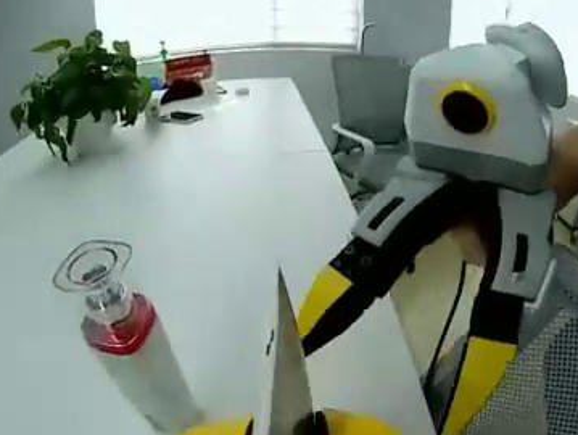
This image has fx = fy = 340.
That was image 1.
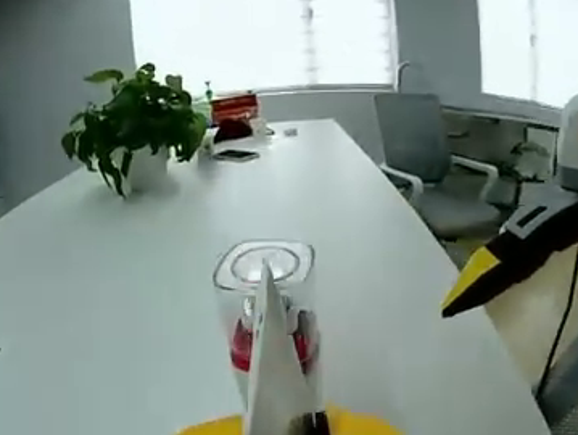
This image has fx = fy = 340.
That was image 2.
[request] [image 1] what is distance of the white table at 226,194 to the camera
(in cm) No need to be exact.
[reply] About 57 centimetres.
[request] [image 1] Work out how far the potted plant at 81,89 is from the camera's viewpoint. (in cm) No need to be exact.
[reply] It's roughly 66 centimetres from the lens.
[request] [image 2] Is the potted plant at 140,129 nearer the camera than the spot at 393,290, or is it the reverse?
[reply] The spot at 393,290 is nearer the lens.
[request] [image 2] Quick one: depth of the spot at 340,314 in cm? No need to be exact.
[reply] 35 centimetres or so.
